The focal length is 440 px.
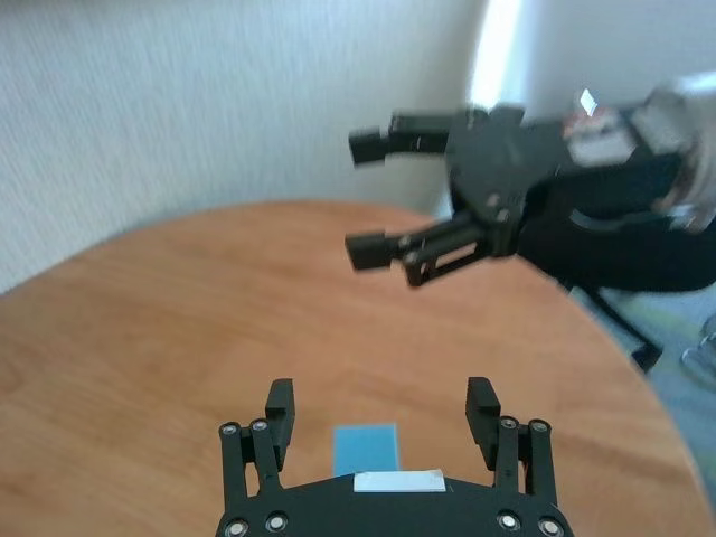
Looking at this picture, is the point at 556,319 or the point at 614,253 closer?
the point at 556,319

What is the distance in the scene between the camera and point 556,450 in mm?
293

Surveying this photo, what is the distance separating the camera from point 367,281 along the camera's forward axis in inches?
16.78

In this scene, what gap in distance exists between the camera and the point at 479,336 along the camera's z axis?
0.37 meters

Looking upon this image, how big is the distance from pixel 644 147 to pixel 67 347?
431 millimetres

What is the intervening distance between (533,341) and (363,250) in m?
0.23

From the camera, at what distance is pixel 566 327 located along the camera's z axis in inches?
14.75

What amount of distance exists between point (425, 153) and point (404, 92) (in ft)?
2.42

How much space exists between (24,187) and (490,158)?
42.8 cm

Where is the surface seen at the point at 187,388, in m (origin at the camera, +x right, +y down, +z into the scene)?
(-0.128, 0.090, 0.339)

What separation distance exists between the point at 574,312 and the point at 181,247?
1.306ft

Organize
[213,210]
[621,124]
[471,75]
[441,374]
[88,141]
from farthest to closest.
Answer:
[471,75], [213,210], [88,141], [441,374], [621,124]

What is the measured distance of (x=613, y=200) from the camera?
202 mm

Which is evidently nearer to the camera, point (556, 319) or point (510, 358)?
point (510, 358)

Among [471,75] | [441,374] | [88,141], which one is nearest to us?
[441,374]

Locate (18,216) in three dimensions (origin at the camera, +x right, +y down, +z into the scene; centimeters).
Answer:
(-31.9, -5.4, 41.5)

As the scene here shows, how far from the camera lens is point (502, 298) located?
1.323 ft

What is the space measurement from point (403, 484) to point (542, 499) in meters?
0.04

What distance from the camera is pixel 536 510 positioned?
10.4cm

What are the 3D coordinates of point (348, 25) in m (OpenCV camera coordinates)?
(-0.007, -0.393, 0.691)

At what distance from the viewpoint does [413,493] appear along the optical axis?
4.34 inches

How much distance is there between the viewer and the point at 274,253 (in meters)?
0.46
